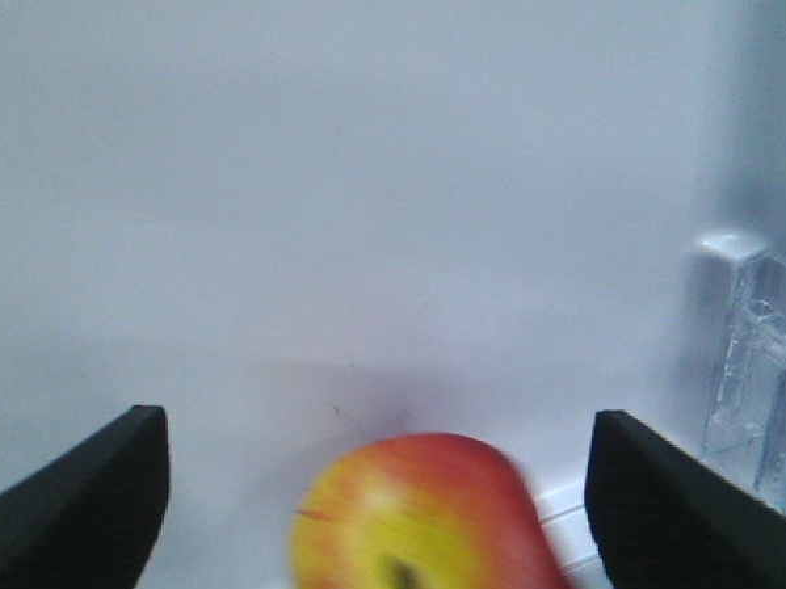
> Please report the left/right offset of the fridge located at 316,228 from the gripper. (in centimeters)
Left by 1.9 cm
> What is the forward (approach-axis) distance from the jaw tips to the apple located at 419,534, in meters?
About 0.028 m
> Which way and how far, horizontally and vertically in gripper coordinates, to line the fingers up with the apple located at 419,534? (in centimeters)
Right by 0.8 cm / down by 4.4 cm
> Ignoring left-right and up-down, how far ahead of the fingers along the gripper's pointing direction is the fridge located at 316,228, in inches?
About 2.9 in
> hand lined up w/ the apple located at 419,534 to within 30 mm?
Nope
